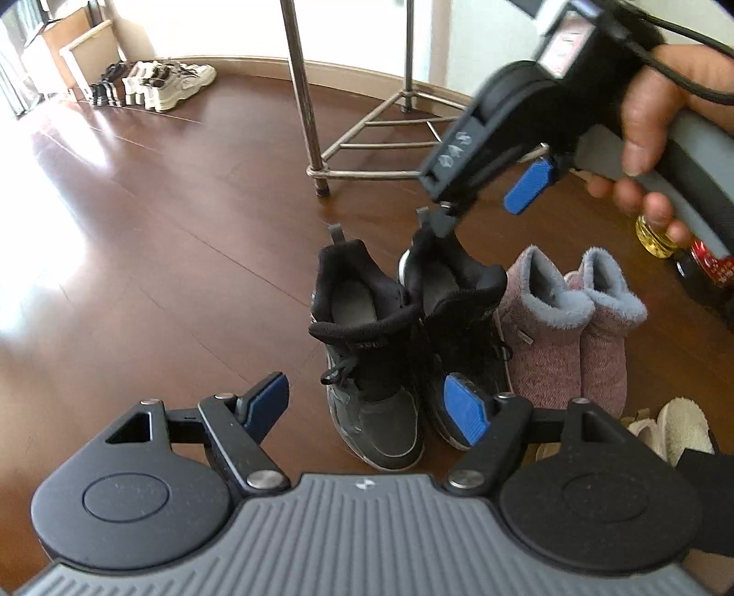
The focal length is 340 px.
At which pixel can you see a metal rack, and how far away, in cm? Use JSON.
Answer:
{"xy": [300, 91], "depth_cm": 43.7}

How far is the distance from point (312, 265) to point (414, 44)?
57.7 cm

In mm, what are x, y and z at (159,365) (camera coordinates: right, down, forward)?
(-336, 106, 480)

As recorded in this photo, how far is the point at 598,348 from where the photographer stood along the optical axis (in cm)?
37.8

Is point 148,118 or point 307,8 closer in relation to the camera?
point 307,8

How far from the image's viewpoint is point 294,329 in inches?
19.79

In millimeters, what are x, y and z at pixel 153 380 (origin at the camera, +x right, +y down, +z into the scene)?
(-343, 130, 467)

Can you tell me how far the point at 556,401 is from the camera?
37.7 cm

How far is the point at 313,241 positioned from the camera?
1.897 feet

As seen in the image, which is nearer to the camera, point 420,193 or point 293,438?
point 293,438

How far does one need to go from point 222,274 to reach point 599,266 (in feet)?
1.992

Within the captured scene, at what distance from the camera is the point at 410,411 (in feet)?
1.251

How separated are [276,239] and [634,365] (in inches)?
26.22

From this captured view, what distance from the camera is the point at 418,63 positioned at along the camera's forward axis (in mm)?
668

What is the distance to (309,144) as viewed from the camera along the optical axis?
0.525 m

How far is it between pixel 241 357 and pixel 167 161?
613 mm

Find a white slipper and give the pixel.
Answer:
(679, 427)

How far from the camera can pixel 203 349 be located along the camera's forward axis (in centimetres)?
49.2

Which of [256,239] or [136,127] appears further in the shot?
[136,127]
